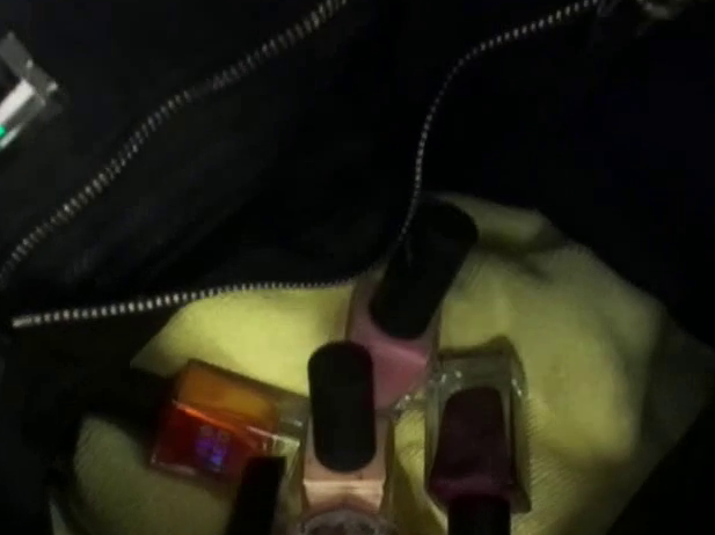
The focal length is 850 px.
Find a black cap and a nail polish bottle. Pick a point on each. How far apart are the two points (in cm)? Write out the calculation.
Black cap: at (427, 261), depth: about 21.9 cm
Nail polish bottle: at (395, 303), depth: about 22.9 cm
Offset in the image plane: about 1.3 cm
Depth offset = 22.9 - 21.9 = 1.0 cm
Total distance = sqrt(offset in the image plane^2 + depth offset^2) = sqrt(1.3^2 + 1.0^2) = 1.6 cm
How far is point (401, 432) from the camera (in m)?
0.261
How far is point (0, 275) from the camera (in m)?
0.194
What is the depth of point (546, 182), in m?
0.244
